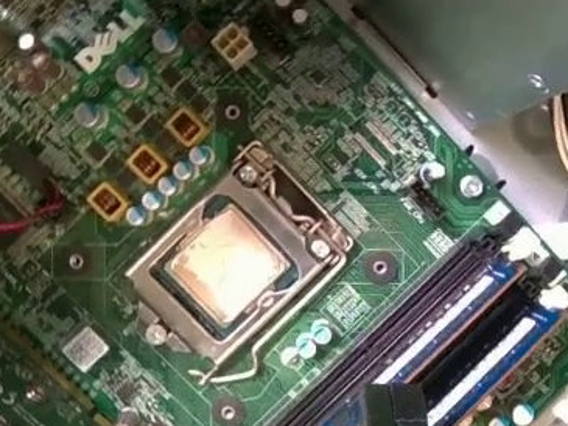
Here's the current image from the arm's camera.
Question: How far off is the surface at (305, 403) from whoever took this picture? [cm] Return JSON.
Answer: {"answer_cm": 21.3}

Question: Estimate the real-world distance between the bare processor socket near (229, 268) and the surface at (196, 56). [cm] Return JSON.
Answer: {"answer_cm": 7.4}

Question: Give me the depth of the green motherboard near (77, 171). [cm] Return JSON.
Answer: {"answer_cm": 22.1}

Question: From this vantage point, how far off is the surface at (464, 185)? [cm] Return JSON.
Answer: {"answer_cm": 21.5}

